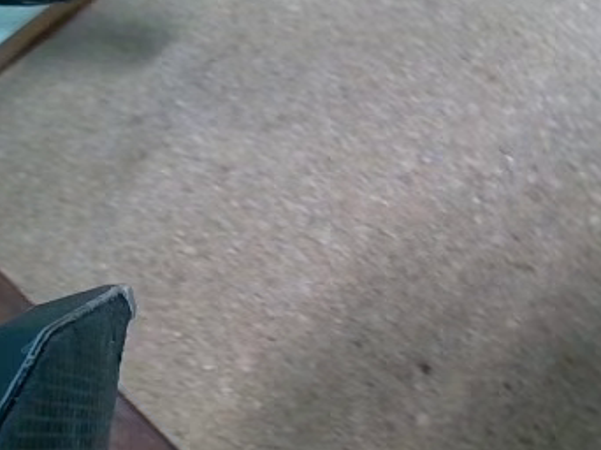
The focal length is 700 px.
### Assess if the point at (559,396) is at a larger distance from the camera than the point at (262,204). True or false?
False.

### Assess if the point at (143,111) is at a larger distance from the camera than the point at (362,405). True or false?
True.

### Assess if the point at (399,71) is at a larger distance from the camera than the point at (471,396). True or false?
True.

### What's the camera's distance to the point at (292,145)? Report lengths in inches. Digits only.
9.3

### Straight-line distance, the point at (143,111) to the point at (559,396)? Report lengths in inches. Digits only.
7.2

